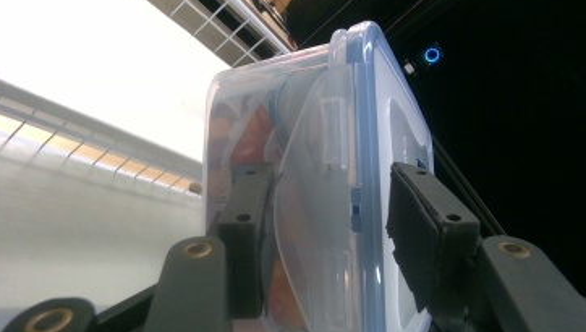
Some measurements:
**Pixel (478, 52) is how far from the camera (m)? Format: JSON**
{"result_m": 1.304}

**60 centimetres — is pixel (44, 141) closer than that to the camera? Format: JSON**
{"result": true}

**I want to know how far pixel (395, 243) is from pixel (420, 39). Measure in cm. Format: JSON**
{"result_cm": 149.2}

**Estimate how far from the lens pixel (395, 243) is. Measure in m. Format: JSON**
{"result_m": 0.099}

